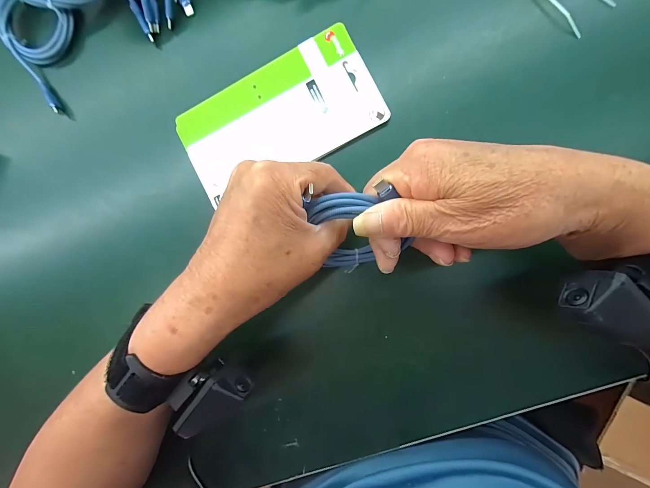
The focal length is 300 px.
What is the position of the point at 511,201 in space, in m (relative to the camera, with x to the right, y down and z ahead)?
(0.094, -0.021, 0.151)

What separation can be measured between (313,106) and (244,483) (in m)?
0.360

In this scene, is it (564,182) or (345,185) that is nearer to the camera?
(564,182)

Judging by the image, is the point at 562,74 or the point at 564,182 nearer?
the point at 564,182

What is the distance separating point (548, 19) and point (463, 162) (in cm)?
19.9

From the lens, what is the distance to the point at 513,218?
0.496 feet

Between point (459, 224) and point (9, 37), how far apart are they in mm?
461

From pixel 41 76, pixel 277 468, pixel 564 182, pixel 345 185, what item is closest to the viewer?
pixel 564 182

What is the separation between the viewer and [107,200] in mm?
449

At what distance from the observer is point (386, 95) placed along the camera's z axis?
0.859 ft

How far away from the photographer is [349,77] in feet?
0.875

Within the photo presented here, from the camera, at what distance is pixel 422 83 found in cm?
26.0

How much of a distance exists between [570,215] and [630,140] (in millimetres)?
171

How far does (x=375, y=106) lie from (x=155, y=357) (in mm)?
252

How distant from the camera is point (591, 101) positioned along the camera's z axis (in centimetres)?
24.3

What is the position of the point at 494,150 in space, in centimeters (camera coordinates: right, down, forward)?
(9.0, -5.0, 15.9)

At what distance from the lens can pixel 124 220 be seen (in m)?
0.481

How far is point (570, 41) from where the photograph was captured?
24.3 centimetres

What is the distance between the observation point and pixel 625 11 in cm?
23.8

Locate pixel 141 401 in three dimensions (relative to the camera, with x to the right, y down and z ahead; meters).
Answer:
(-0.120, 0.103, 0.195)

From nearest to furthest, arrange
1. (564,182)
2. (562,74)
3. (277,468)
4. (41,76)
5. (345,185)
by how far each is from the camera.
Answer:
(564,182), (345,185), (562,74), (277,468), (41,76)

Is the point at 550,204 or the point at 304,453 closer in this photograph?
the point at 550,204

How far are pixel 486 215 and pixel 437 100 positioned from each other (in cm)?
15.1
